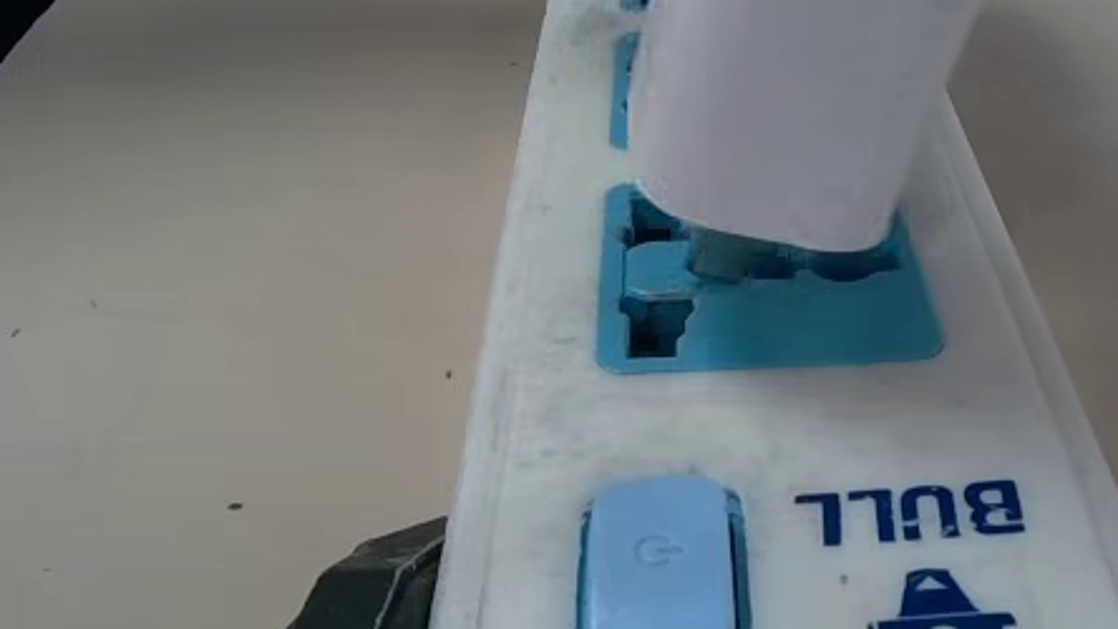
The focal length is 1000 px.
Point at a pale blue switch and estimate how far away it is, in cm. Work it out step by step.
Pixel: (658, 584)
Opposite edges: (585, 584), (734, 584)
Size in the image = 734 - 585 = 149 px
Real size ≈ 1.0 cm
Depth = focal length * real size / size in the image = 1000 * 1.0 / 149 = 6.7 cm
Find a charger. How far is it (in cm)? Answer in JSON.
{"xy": [824, 31], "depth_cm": 6.9}
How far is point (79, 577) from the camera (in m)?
0.12
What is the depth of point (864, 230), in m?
0.08
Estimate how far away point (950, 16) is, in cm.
6.8
